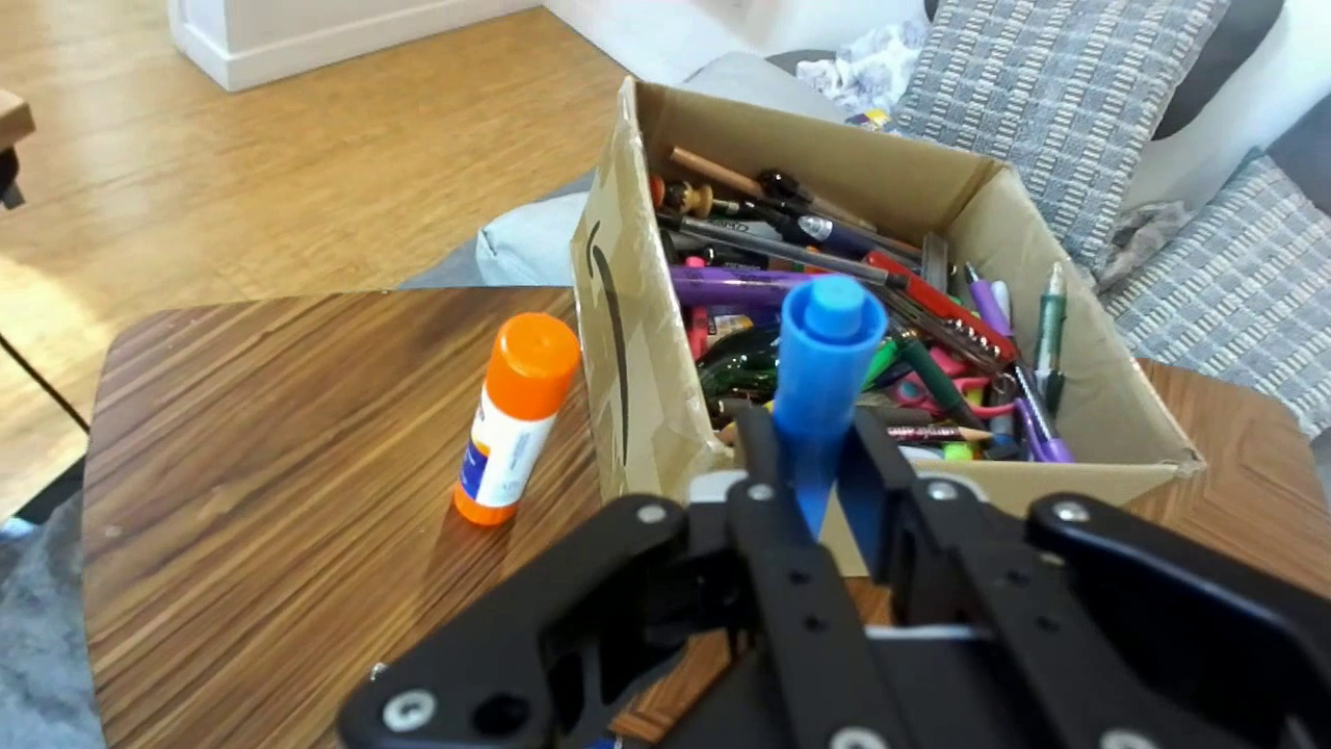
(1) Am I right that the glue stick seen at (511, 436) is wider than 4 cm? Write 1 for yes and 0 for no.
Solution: 0
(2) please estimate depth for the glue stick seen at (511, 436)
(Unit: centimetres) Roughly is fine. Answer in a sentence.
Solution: From the lens, the glue stick seen at (511, 436) is about 26 cm away.
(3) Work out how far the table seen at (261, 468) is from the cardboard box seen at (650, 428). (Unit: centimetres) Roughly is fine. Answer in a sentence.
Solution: Going straight from the table seen at (261, 468) to the cardboard box seen at (650, 428) covers 15 cm.
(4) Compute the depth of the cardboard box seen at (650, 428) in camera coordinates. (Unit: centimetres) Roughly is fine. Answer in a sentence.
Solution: The cardboard box seen at (650, 428) lies at roughly 28 cm from the camera.
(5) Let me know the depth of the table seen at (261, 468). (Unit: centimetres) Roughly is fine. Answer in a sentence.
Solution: The table seen at (261, 468) has a depth from the camera of 29 cm.
